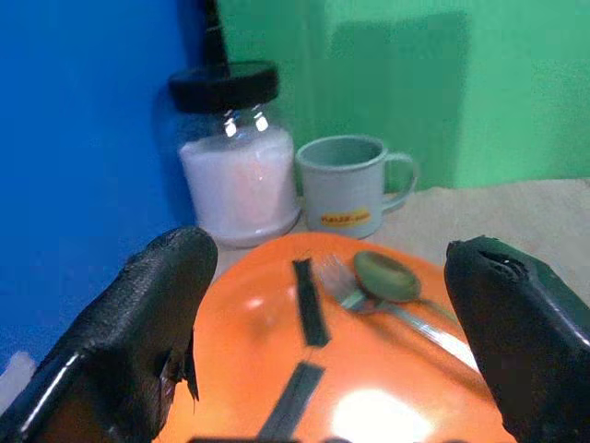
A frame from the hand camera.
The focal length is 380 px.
Distance of pixel (127, 153) from the lens in inches?
Answer: It's roughly 11 in from the lens.
Now find how far pixel (544, 30) is from the fork at (342, 282). In inches, please.
Answer: I get 12 in.
dist the green spoon at (387, 277) to pixel (127, 153) in inches?
Answer: Looks like 9 in.
how far is pixel (180, 65) from pixel (111, 320) in real life
In inches, please.
Answer: They're about 14 in apart.
